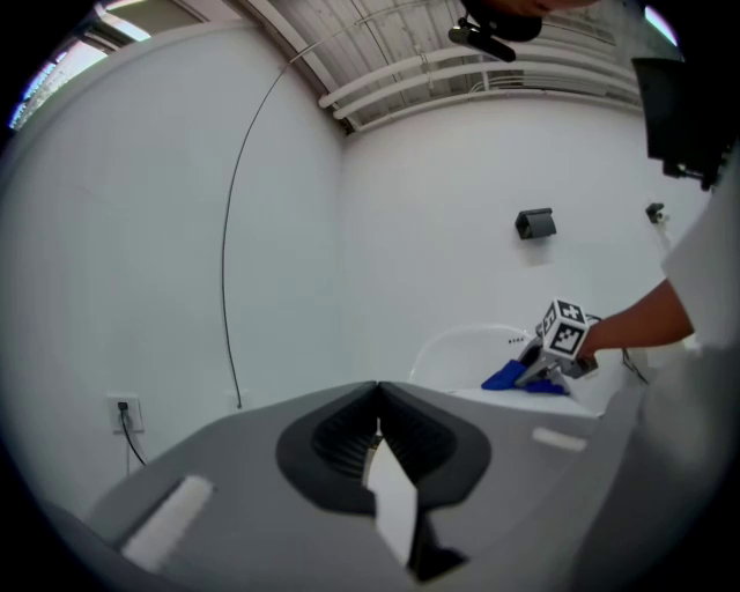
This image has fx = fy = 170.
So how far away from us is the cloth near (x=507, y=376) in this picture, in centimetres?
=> 30.3 centimetres
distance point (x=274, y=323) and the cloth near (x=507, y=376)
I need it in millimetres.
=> 760 millimetres
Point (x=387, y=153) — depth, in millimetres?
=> 1241 millimetres
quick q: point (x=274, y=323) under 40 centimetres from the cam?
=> no
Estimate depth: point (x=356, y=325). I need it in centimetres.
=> 107.2 centimetres
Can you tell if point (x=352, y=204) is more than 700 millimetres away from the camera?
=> yes
